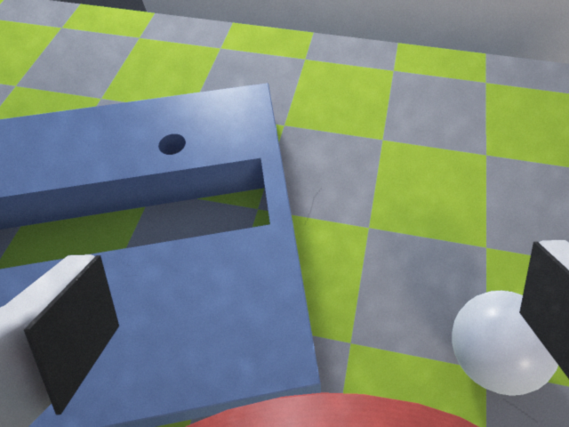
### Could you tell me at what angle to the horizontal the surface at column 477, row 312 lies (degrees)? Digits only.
51

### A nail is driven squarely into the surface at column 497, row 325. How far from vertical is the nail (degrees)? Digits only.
25

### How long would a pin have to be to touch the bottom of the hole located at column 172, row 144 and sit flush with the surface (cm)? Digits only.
1.3

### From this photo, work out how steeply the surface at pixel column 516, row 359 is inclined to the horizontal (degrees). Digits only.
35

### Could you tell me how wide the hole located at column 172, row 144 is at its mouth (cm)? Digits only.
1.4

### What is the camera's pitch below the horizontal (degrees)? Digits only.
60

